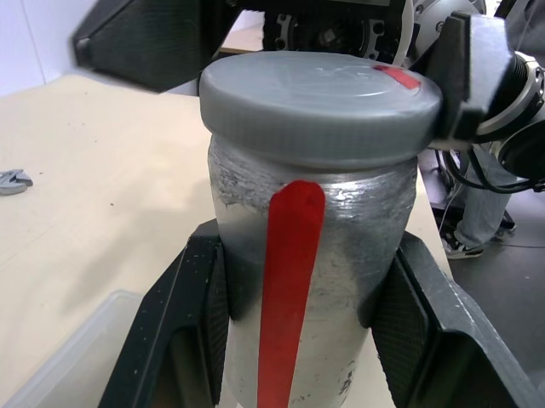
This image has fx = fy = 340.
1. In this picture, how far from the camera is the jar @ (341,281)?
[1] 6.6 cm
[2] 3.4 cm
1
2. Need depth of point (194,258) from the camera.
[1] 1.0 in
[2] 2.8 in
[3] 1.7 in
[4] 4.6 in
2
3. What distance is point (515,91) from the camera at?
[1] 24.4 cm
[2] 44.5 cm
1
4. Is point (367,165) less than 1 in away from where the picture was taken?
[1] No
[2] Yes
1
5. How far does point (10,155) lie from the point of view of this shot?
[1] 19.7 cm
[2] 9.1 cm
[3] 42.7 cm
3
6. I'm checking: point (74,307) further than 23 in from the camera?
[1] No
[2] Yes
1
